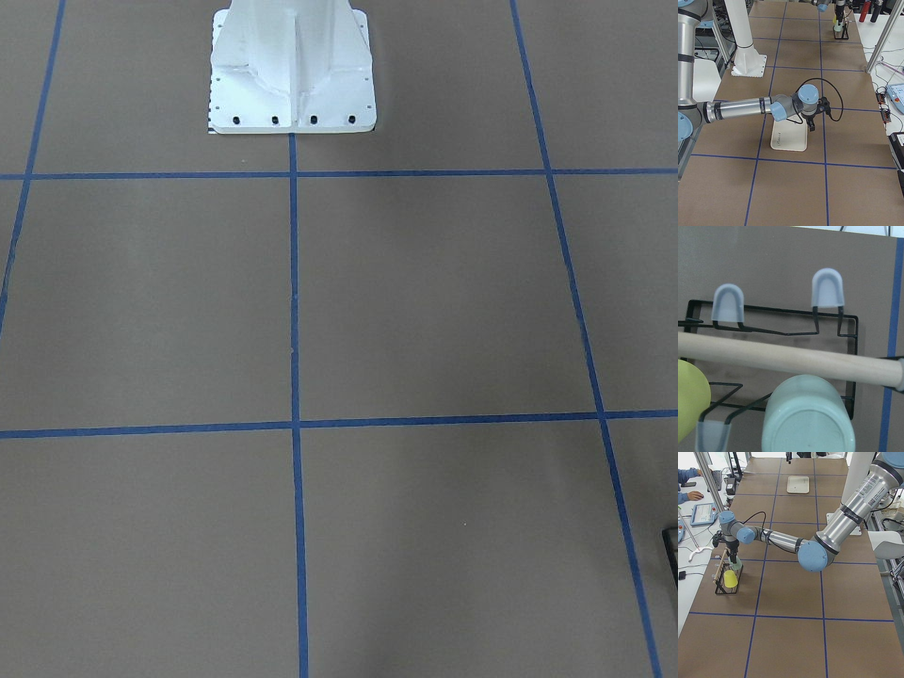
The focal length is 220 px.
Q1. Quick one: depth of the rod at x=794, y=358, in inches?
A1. 4.5

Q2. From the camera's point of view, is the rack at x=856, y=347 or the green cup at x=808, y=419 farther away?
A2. rack

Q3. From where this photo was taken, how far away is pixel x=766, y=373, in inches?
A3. 11.6

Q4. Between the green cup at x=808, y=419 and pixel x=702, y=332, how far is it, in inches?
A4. 9.0

